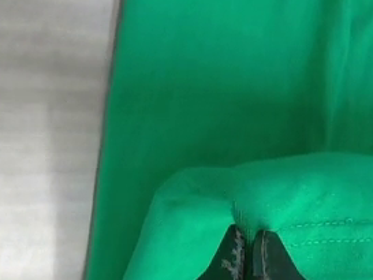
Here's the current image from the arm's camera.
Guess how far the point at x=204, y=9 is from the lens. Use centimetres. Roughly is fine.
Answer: 21 cm
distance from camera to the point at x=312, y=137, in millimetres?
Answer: 253 mm
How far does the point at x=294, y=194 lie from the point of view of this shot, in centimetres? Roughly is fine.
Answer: 16 cm
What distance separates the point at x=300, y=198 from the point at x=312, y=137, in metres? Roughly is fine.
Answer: 0.10 m
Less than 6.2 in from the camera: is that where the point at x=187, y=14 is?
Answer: No
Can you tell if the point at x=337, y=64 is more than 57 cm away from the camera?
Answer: No
